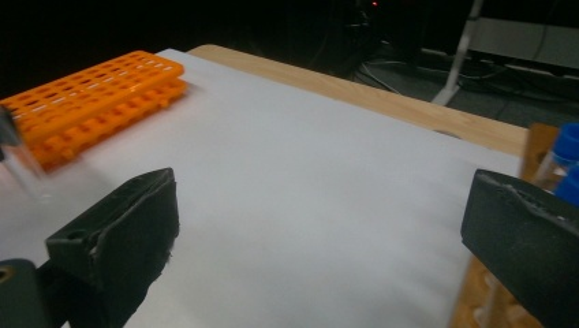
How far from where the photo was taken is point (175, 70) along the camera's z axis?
425 mm

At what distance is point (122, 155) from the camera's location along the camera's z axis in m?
0.358

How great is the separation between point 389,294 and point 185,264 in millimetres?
164

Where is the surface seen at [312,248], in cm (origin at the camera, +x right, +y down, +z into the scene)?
(2.0, 7.2, 25.1)

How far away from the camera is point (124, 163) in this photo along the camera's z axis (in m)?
0.348

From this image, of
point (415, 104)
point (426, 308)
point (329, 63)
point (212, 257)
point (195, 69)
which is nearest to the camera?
point (426, 308)

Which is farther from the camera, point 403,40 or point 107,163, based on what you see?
point 403,40

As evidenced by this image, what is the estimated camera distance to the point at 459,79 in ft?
5.602

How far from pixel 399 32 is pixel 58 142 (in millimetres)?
1838

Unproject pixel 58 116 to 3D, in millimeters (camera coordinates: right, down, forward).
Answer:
(-272, -55, 347)

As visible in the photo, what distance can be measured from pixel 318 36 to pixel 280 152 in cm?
132.5

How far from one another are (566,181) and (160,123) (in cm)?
41.2

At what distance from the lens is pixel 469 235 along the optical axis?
0.083 meters

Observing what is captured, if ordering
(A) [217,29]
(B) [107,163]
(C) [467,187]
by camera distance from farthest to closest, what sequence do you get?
(A) [217,29]
(B) [107,163]
(C) [467,187]

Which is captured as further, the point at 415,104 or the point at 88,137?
the point at 415,104

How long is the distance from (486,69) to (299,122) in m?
1.895

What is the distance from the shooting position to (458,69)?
149.0 cm

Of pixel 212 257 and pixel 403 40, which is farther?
pixel 403 40

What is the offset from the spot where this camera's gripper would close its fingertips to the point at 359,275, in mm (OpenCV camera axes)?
(46, 81, 118)

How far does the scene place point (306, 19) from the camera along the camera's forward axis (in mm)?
1469

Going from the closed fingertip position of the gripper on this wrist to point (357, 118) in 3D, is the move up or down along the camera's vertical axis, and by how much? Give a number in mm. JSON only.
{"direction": "up", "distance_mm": 66}

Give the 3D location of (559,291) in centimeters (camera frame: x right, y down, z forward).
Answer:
(5.5, 2.6, 6.1)

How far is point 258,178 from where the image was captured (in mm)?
317

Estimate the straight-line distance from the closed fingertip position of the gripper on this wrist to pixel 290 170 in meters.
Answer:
0.212

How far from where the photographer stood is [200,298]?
0.735 ft

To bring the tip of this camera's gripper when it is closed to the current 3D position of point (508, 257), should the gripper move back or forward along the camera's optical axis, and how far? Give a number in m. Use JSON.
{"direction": "back", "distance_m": 0.041}

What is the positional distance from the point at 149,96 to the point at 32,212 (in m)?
0.198
